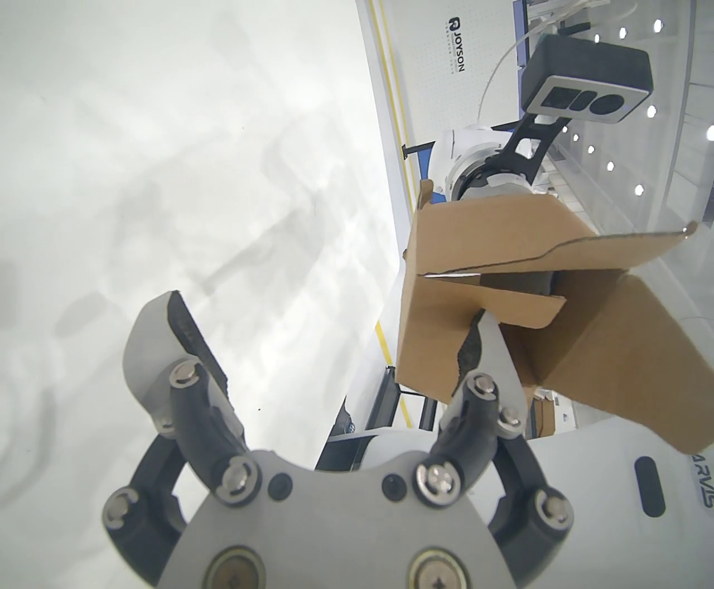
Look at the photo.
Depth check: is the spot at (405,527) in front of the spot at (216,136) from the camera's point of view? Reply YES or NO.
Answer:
YES
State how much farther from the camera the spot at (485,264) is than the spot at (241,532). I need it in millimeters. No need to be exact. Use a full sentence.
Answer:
The spot at (485,264) is farther from the camera than the spot at (241,532) by 59 mm.
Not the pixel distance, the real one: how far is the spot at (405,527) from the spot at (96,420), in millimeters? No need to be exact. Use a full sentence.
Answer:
The distance from the spot at (405,527) to the spot at (96,420) is 187 mm.
